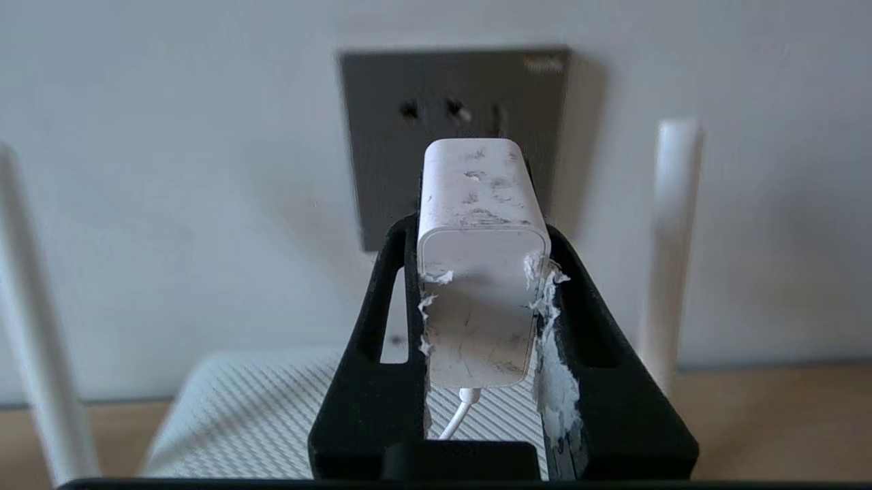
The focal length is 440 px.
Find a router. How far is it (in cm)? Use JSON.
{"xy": [272, 408], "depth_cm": 23.7}
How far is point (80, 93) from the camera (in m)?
0.18
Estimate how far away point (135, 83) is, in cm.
18.0
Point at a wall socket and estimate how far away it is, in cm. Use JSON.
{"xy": [382, 169], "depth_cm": 19.3}
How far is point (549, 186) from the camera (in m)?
0.20
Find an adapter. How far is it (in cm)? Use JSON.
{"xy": [479, 231], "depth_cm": 9.6}
